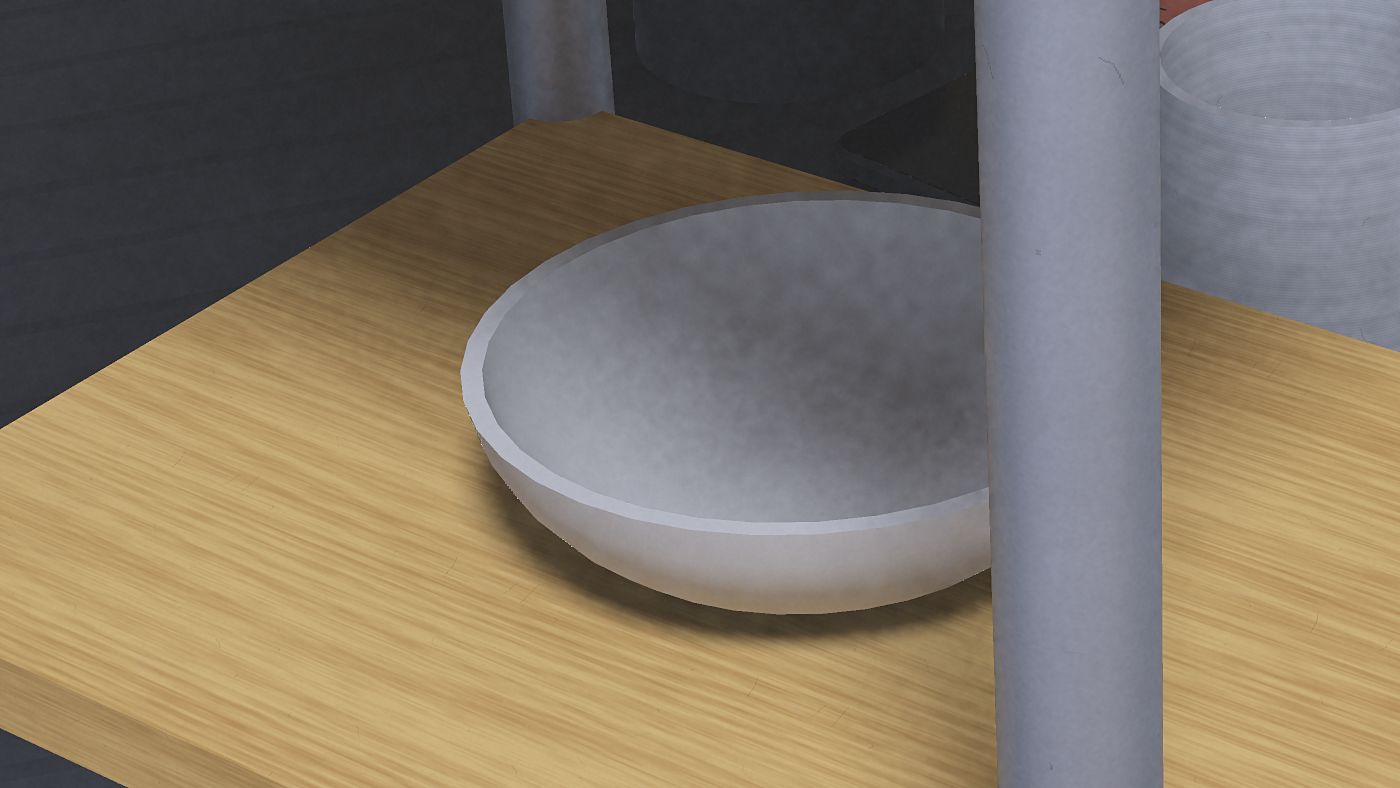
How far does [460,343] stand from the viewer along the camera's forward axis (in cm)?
62.6

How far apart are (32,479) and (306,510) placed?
0.143 feet

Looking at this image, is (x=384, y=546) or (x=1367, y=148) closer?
(x=384, y=546)

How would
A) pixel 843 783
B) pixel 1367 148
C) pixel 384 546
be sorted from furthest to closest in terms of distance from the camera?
pixel 1367 148 → pixel 384 546 → pixel 843 783

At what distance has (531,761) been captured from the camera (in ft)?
1.73

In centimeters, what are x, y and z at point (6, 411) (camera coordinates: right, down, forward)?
(-17.0, 0.4, 99.3)

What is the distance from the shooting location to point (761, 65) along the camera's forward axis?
3.639ft

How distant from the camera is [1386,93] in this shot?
0.90m

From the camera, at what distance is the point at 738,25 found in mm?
1104

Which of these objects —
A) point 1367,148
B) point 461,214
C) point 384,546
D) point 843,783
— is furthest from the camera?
point 1367,148

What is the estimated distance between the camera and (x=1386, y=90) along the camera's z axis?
0.90m

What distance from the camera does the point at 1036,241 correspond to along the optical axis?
1.278 ft

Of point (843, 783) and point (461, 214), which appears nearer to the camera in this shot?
point (843, 783)

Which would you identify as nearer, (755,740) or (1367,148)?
(755,740)

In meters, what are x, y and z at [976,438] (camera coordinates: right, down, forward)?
(0.040, 0.006, 0.582)

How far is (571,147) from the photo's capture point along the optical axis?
0.68 metres

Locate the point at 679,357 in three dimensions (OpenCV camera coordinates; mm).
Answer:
(-3, -5, 596)

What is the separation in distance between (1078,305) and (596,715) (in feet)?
0.53

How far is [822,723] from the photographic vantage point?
532mm

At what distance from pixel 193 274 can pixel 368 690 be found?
0.52m

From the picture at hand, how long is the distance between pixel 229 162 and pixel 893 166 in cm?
18.4

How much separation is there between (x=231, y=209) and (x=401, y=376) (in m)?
0.47
